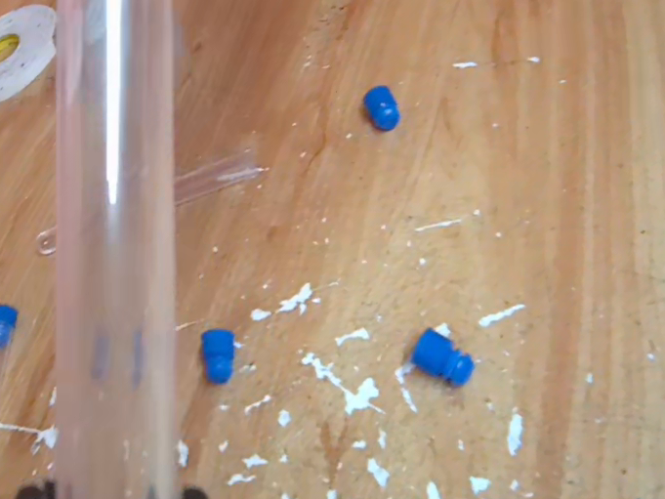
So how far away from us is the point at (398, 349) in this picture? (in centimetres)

31.9 cm

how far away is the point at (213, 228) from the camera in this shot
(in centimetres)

37.7 cm

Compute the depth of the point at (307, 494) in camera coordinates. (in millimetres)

292 mm

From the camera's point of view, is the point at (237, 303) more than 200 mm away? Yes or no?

yes

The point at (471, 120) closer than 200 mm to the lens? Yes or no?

no

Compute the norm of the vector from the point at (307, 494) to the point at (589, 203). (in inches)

6.8 in

